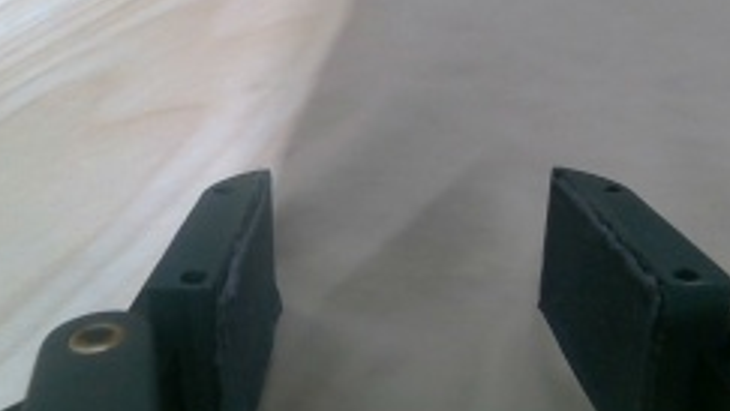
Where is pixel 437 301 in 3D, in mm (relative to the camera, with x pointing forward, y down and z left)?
(127, 18, -14)

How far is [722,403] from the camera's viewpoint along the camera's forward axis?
6.9 cm

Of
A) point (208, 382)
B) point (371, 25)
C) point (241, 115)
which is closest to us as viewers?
point (208, 382)

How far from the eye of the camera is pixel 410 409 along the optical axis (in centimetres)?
10.9

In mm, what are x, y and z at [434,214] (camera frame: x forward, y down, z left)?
(142, 2, -15)

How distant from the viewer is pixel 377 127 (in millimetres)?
158

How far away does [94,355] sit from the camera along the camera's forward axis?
0.064 m

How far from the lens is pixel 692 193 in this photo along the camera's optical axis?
6.63 inches

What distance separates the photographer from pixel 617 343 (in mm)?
80

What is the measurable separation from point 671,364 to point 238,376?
0.049 m

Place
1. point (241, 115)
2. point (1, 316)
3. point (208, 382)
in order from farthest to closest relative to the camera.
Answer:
point (241, 115) → point (1, 316) → point (208, 382)

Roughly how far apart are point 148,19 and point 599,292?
12.6 cm

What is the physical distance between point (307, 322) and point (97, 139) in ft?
0.212

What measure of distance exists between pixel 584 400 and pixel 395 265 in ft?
0.138

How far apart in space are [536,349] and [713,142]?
0.309 ft

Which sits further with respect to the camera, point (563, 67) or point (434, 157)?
point (563, 67)

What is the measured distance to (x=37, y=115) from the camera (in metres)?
0.141

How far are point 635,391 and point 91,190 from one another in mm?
110

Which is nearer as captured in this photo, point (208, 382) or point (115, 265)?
point (208, 382)

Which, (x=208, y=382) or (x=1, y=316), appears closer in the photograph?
(x=208, y=382)

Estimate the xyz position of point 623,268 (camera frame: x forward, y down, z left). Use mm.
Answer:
(78, 7, -31)

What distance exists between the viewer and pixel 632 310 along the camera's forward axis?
7.6 cm

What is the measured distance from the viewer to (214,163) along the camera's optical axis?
0.145 meters
